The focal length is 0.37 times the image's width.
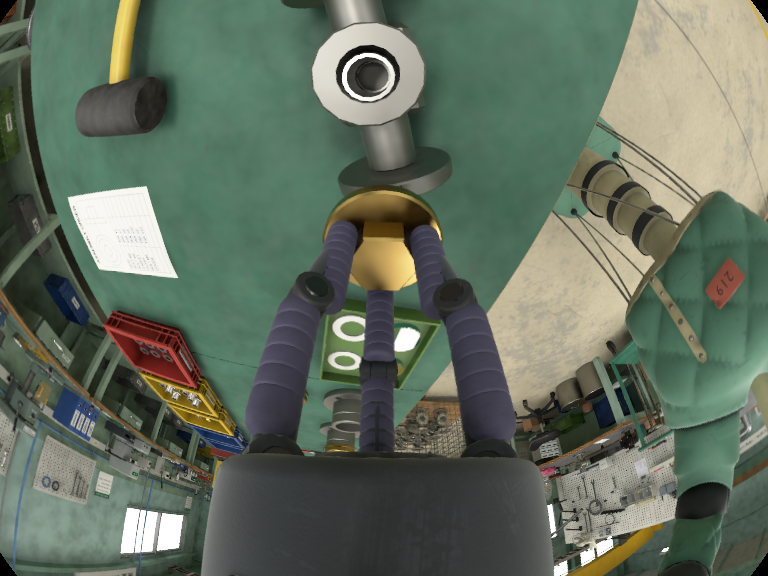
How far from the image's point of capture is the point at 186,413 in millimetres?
709

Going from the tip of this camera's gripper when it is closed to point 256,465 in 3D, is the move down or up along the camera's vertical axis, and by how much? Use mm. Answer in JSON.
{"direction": "down", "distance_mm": 38}

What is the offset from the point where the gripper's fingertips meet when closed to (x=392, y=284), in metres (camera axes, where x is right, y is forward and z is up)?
(0.005, 0.008, -0.008)

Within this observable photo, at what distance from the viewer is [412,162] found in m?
0.19

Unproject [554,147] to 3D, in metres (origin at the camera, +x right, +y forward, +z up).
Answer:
(0.168, 0.218, 0.139)

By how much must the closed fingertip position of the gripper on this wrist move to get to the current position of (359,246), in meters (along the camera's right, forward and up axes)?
(-0.010, -0.008, 0.009)

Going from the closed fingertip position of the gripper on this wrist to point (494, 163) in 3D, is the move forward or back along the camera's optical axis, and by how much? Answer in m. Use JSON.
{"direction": "forward", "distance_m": 0.107}

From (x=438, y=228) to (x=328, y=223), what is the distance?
5.4 centimetres

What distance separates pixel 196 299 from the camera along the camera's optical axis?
0.37m

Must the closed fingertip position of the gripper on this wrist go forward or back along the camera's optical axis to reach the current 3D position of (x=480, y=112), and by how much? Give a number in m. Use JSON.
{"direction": "forward", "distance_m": 0.074}

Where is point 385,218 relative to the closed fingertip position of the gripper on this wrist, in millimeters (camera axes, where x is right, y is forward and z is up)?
(1, 0, 24)

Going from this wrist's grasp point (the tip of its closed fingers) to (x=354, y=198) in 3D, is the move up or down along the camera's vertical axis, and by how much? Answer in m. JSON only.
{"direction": "up", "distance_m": 0.031}

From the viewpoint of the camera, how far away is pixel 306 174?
247 mm

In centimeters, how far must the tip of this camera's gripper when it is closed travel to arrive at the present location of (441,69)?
18.4

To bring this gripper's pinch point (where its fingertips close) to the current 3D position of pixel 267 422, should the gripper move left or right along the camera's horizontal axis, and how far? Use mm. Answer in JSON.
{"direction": "left", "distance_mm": 25}

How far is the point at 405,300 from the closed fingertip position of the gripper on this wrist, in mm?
238

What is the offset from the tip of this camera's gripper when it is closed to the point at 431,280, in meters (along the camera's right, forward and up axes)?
(0.017, -0.032, -0.007)

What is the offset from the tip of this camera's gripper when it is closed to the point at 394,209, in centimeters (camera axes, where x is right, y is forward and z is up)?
(0.6, -0.3, 2.7)

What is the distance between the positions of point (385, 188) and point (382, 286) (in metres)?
0.05
